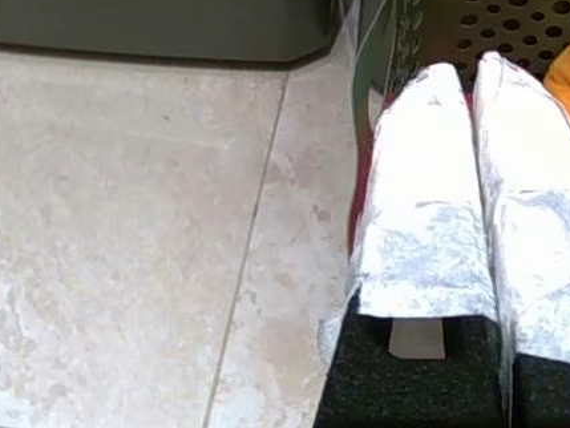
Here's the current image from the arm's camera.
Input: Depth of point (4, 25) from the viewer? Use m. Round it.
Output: 0.90 metres
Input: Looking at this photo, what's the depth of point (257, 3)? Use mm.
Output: 834 millimetres
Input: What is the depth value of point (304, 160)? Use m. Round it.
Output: 0.88 metres
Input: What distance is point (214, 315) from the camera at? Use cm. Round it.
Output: 82 centimetres
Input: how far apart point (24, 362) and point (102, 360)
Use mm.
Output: 67 millimetres
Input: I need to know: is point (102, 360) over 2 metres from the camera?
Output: no
